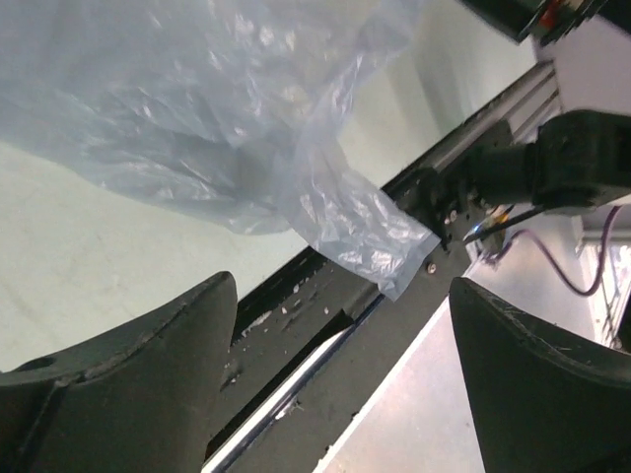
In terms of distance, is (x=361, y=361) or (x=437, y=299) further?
(x=437, y=299)

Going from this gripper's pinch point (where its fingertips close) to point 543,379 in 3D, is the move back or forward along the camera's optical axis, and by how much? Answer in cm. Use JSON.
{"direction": "back", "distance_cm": 7.1}

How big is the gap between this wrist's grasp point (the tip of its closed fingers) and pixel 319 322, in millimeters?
166

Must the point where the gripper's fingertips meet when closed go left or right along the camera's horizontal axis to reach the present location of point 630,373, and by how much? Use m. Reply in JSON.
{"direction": "right", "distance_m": 0.042}

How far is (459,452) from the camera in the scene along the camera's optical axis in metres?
0.43

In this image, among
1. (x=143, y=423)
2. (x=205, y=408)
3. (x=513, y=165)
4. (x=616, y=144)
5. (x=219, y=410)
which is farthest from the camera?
(x=513, y=165)

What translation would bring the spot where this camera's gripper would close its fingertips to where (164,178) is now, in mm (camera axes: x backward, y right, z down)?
(-92, -92, -50)

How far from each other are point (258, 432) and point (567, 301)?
0.58 metres

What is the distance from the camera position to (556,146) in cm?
35.2

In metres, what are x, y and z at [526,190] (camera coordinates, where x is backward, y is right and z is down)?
(-0.392, 0.203, -0.044)

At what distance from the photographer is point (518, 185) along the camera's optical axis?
1.300ft

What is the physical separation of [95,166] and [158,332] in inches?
6.02

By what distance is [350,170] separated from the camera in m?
0.33

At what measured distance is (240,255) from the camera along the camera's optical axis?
27.2cm

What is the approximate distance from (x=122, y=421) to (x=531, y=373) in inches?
3.14

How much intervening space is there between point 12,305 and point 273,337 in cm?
14.3

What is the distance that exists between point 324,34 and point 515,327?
28.7 centimetres

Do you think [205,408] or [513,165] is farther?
[513,165]

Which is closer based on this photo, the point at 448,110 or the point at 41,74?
the point at 41,74

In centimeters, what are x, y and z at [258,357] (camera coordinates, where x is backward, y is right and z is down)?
(-27.6, -3.6, 7.8)

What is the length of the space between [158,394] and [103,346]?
1.6 centimetres

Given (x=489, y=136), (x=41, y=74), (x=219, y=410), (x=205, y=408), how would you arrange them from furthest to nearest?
(x=489, y=136)
(x=219, y=410)
(x=41, y=74)
(x=205, y=408)

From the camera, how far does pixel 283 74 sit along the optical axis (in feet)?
0.97

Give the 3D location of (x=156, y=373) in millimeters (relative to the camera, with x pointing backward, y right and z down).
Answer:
(-93, -34, 30)

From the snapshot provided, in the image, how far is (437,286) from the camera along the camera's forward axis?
0.40 m

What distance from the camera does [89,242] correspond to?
8.54 inches

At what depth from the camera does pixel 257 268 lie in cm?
27.9
